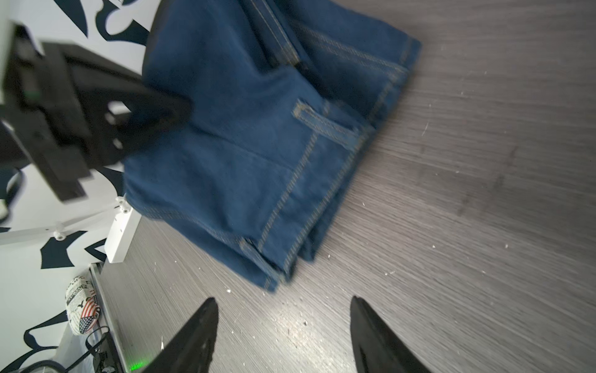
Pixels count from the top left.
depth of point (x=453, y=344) That's 161 mm.
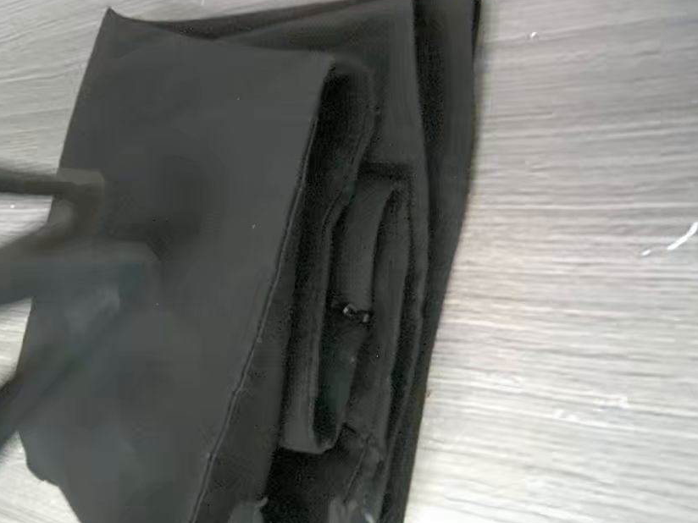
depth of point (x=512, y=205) That's 234 mm.
